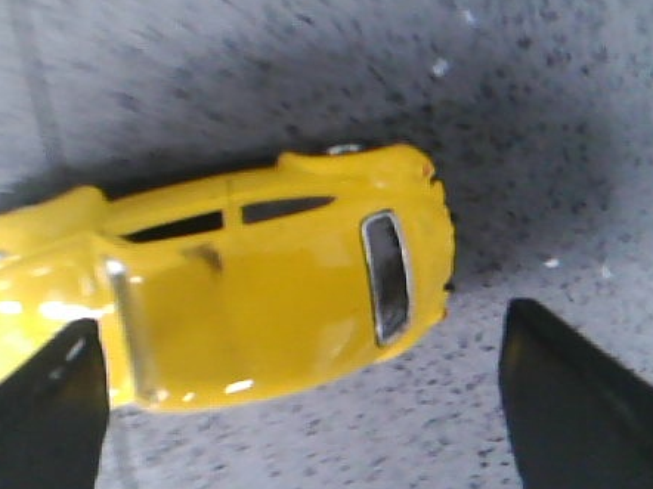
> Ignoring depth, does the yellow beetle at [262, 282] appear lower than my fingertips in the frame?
no
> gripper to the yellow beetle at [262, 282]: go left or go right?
left
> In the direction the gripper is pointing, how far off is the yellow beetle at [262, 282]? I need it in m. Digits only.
0.023
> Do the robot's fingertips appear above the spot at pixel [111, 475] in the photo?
yes
